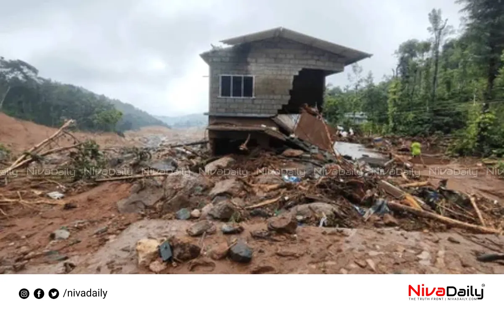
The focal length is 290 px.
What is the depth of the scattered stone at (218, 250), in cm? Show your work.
Endpoints: (207, 251), (228, 251)
Real size ≈ 25.6 cm
Apparent size = 228 - 207 = 21 px
Depth = focal length × real size / apparent size = 290 × 25.6 / 21 = 353.5 cm
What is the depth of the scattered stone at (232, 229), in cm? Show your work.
Endpoints: (220, 228), (243, 228)
Real size ≈ 33.3 cm
Apparent size = 243 - 220 = 23 px
Depth = focal length × real size / apparent size = 290 × 33.3 / 23 = 419.9 cm
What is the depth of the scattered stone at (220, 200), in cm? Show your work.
Endpoints: (211, 202), (229, 196)
Real size ≈ 37.1 cm
Apparent size = √((229 - 211)² + (202 - 196)²) = 19 px
Depth = focal length × real size / apparent size = 290 × 37.1 / 19 = 566.3 cm
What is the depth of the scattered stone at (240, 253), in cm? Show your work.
Endpoints: (228, 252), (252, 252)
Real size ≈ 29.2 cm
Apparent size = 252 - 228 = 24 px
Depth = focal length × real size / apparent size = 290 × 29.2 / 24 = 352.8 cm
